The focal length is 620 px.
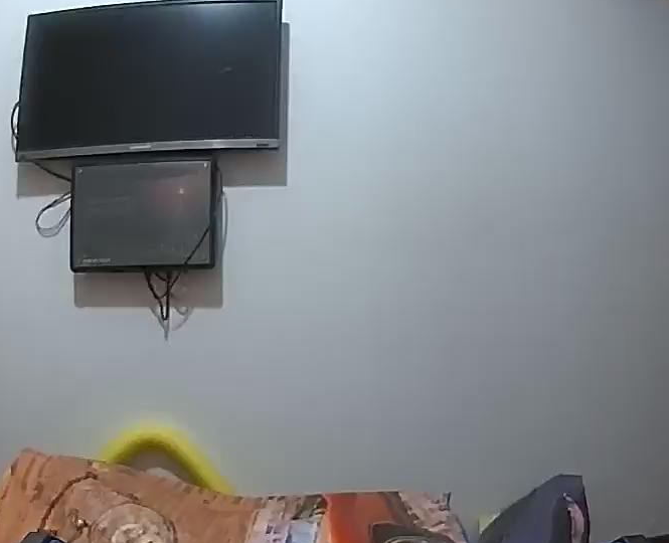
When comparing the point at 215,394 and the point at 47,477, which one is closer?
the point at 47,477

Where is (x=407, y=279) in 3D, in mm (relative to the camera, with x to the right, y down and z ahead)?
(197, 19, 1675)

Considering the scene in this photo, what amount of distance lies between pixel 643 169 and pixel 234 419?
1435mm

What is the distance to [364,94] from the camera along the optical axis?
166.9 centimetres

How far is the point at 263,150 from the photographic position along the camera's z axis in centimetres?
160.0

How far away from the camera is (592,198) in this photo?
5.685 feet

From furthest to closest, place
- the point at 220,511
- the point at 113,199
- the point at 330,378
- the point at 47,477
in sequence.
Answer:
1. the point at 330,378
2. the point at 113,199
3. the point at 220,511
4. the point at 47,477

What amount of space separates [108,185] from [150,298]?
32.3 cm

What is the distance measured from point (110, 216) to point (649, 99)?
1.641 meters

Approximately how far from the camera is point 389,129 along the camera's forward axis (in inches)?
65.93

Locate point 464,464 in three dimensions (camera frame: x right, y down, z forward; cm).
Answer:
(37.5, 54.5, 169.4)

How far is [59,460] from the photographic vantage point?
0.887 meters

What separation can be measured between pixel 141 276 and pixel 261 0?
81.4 cm

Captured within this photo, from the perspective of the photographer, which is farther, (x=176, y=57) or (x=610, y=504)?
(x=610, y=504)

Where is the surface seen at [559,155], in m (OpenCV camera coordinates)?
(0.653, -0.355, 1.723)

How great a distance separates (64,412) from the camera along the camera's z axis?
5.195 feet

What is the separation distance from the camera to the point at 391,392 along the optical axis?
1672 millimetres

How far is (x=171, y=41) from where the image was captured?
1551 mm

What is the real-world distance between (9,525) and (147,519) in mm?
216

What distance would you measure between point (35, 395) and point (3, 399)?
0.346ft

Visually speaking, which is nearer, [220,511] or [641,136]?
[220,511]

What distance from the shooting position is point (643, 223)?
1752mm

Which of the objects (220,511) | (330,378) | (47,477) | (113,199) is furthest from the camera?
(330,378)
